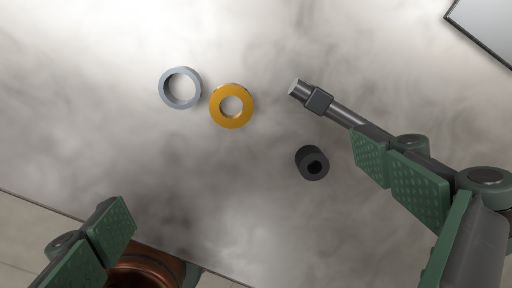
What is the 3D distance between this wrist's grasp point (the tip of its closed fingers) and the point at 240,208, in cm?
23.3

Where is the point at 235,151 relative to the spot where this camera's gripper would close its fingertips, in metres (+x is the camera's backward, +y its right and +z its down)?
(-0.194, -0.017, -0.012)

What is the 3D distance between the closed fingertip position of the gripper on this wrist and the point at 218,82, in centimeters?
19.2

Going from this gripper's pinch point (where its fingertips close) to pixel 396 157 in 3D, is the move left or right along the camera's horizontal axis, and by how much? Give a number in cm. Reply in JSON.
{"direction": "right", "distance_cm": 6.8}

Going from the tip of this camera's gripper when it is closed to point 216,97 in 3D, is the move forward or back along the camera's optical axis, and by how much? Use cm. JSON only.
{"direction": "forward", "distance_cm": 15.1}

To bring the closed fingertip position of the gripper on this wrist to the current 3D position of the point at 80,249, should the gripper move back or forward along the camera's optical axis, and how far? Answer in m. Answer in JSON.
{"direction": "back", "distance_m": 0.045}

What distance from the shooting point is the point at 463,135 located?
0.377 meters

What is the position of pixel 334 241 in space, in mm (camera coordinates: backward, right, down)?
(-421, 117, 146)

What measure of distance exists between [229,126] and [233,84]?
0.049 metres

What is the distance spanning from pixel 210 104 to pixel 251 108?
47 millimetres

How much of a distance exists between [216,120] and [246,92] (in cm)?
4.8

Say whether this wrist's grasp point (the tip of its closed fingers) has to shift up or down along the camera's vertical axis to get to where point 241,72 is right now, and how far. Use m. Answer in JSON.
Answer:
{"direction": "up", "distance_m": 0.105}

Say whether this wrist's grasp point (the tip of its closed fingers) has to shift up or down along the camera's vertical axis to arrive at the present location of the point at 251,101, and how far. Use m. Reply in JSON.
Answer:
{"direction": "up", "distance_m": 0.070}

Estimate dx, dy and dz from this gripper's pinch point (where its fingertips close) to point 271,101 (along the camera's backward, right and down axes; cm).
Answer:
(-17.5, 2.9, -7.3)

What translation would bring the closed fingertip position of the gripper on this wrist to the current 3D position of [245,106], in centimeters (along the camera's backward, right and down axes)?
(-15.7, -0.2, -6.5)

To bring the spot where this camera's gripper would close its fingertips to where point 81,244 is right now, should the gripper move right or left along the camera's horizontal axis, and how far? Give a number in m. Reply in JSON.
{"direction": "left", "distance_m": 0.068}

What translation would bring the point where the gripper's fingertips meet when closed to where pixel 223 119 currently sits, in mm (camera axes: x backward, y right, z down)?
(-160, -28, -50)

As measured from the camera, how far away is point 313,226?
0.409 meters

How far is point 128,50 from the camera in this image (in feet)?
1.031

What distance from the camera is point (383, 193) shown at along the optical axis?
0.399m
